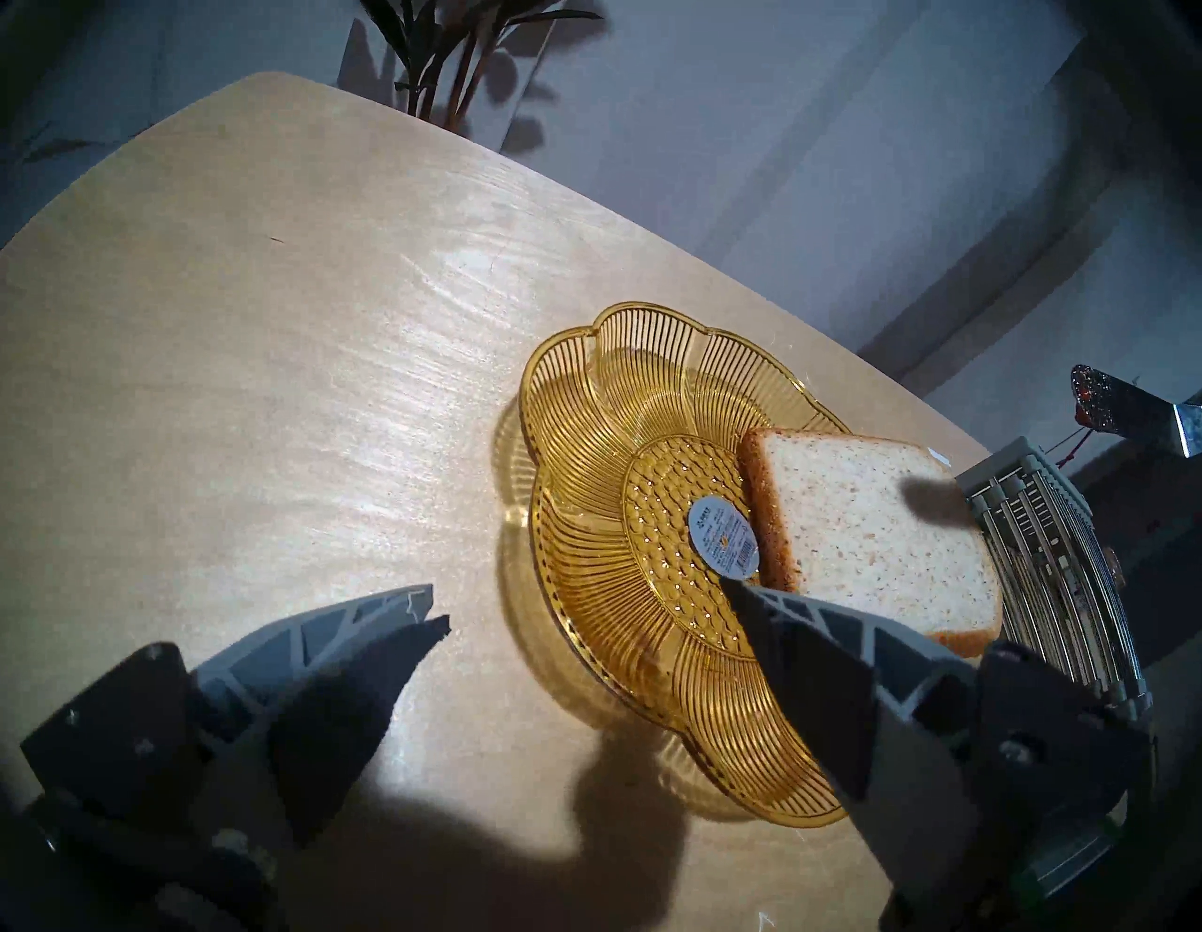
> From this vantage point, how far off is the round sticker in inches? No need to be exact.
8 in.
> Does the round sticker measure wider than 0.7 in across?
Yes.
